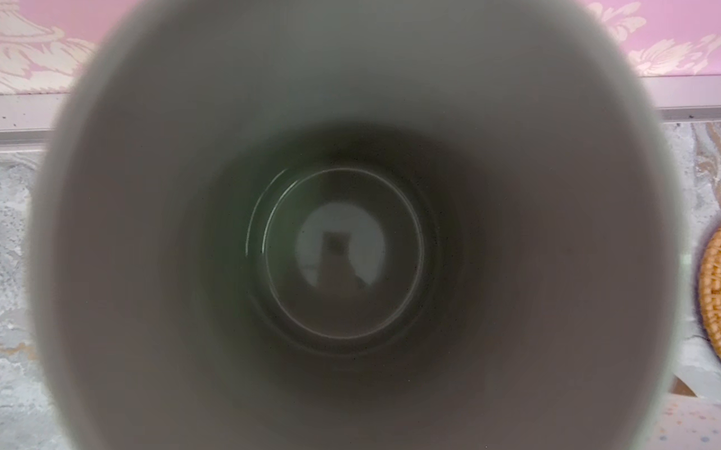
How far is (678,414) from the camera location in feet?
0.446

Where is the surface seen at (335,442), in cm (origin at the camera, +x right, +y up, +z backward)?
(-0.5, -4.1, -7.4)

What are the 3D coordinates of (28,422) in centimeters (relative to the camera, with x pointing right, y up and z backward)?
(-15.3, -8.5, -16.8)

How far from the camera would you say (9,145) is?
0.675 ft

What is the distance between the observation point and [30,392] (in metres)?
0.171

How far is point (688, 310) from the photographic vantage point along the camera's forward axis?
0.668 ft

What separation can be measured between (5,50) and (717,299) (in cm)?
38.0

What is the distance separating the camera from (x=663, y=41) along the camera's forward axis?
219 millimetres

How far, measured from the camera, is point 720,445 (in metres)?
0.114

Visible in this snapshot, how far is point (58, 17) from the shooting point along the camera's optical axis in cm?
17.0

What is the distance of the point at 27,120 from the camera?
212mm

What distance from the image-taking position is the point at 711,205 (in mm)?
217

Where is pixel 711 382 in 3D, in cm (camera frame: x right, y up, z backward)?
(18.2, -7.7, -19.7)

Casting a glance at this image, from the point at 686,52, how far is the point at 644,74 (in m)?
0.023
